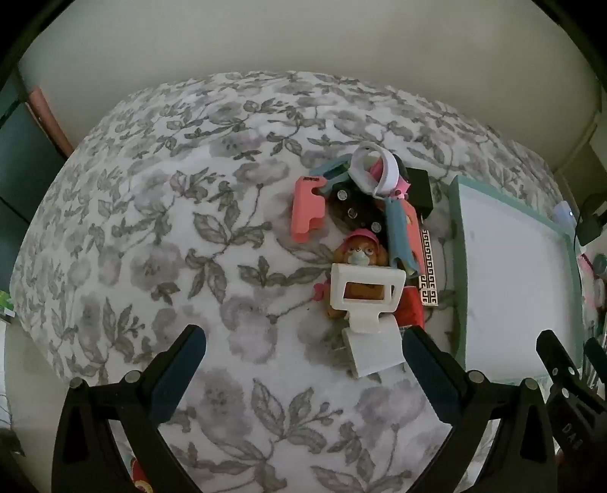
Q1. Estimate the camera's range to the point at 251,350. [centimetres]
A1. approximately 18.6 cm

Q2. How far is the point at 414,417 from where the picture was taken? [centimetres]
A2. approximately 15.7 cm

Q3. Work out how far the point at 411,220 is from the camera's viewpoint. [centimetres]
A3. approximately 19.7 cm

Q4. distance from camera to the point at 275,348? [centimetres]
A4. approximately 18.7 cm

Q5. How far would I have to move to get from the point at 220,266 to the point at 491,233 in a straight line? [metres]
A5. approximately 0.323 m

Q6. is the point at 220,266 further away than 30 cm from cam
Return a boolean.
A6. false

